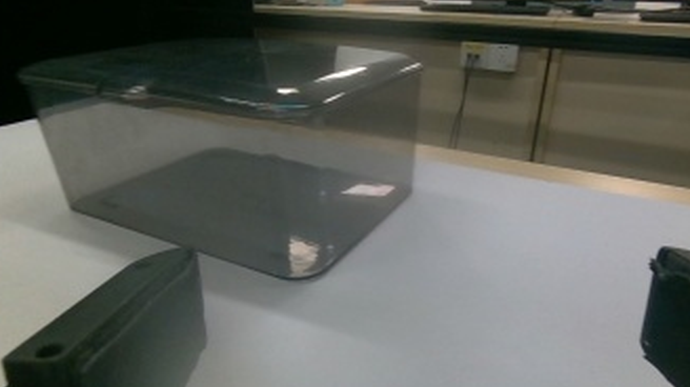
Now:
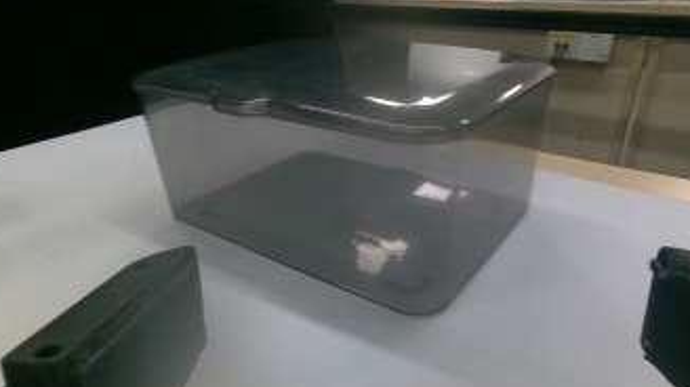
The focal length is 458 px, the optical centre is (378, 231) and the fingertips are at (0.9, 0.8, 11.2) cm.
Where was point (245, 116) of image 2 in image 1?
[131, 104]
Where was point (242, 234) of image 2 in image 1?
[140, 221]
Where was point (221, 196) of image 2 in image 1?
[121, 189]
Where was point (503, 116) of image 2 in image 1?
[374, 102]
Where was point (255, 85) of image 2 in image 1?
[139, 74]
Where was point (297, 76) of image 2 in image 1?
[181, 67]
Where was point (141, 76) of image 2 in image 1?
[29, 68]
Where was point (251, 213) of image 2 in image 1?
[146, 199]
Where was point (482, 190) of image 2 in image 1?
[364, 172]
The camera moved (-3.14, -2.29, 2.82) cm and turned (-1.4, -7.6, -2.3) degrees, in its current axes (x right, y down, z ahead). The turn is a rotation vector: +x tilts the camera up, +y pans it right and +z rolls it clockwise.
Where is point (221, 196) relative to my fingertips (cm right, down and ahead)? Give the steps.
Same point in image 1: (121, 189)
Lens distortion: small, but the shift is too small to rely on once the turn is undone
Depth ≈ 29.3 cm
Right of the camera = (x − centre x) × depth ÷ focal length = (221 − 378) × 29.3 ÷ 458 = -10.0 cm
Down from the camera = (y − centre y) × depth ÷ focal length = (196 − 231) × 29.3 ÷ 458 = -2.2 cm
Offset = (right, down, depth) − fingertips = (-10.0, -2.2, 29.3) − (0.9, 0.8, 11.2) = (-10.9, -3.0, 18.1) cm
Between the fingers? no
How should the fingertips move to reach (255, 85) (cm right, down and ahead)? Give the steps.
Same point in image 1: (139, 74)
Lens distortion: small
With the camera's turn undone = (139, 74) rotated by (1.4, 7.6, 2.3) degrees = (216, 63)
Shift in x = 216 − 255 = -39 px
Pixels from centre = 216 − 378 = -162 px
Depth = (focal length × move right − pixels from centre × move ahead) ÷ shift = (458 × (-3.14) − (-162) × 2.82) ÷ (-39) = (-1438.12 − (-456.84)) ÷ (-39) = -981.28 ÷ (-39) = 25.2 cm
Right of the camera = (x − centre x) × depth ÷ focal length = (255 − 378) × 25.2 ÷ 458 = -6.8 cm
Down from the camera = (y − centre y) × depth ÷ focal length = (85 − 231) × 25.2 ÷ 458 = -8.0 cm
Offset = (right, down, depth) − fingertips = (-6.8, -8.0, 25.2) − (0.9, 0.8, 11.2) = (-7.7, -8.8, 14.0) cm
Between the fingers? no
